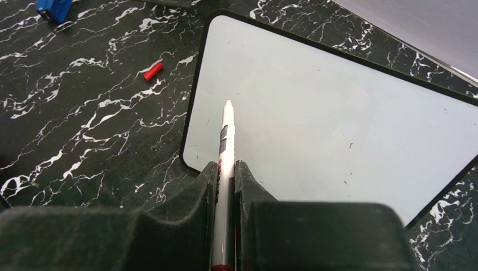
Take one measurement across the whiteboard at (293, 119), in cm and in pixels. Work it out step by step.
Real size ≈ 29.3 cm
Opposite edges: (193, 84), (454, 177)
Apparent size = sqrt((454 - 193)^2 + (177 - 84)^2) = 277 px
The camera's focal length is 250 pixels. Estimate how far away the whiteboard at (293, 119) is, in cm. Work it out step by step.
Distance from the camera = focal length * real size / apparent size = 250 * 29.3 / 277 = 26.4 cm
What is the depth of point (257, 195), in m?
0.09
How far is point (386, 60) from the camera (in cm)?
49.4
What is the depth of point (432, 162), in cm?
24.3
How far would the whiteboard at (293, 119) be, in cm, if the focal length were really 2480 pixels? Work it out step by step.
Distance from the camera = focal length * real size / apparent size = 2480 * 29.3 / 277 = 262.3 cm
